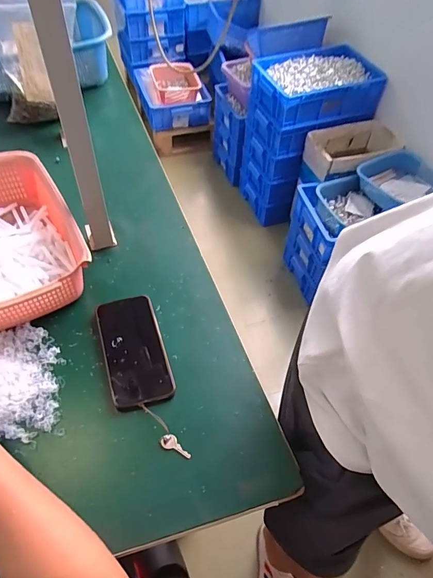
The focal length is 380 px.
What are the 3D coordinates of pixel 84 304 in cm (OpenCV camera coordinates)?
(-18.7, 2.8, 53.6)

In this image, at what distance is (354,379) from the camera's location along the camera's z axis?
33.0 cm

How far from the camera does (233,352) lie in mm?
487

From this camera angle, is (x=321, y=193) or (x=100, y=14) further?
(x=321, y=193)

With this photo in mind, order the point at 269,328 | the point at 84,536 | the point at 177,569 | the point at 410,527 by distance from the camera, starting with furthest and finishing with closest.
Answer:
the point at 269,328 → the point at 410,527 → the point at 177,569 → the point at 84,536

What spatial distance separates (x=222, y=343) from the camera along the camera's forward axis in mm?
495

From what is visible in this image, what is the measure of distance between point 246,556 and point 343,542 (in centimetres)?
59.2

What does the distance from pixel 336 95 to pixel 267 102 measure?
0.244 m

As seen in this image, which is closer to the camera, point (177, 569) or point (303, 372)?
point (303, 372)

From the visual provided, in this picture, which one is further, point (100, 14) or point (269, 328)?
point (269, 328)

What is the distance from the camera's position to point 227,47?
1911 millimetres

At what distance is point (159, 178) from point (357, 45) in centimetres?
137.9

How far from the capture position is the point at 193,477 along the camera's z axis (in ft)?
1.237

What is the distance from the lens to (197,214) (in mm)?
1861

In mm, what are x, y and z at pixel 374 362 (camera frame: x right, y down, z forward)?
(125, 62, 304)

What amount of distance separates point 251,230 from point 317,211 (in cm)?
36.8

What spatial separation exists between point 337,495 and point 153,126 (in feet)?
6.186

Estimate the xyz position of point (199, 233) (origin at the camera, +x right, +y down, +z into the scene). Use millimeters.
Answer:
(-83, -219, 1834)

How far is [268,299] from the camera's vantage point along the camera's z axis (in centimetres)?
155.8

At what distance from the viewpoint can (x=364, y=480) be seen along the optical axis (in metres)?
0.394

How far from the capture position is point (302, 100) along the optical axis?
1458 mm

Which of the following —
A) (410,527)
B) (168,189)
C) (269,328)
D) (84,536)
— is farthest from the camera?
(269,328)

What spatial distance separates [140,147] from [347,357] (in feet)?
2.026
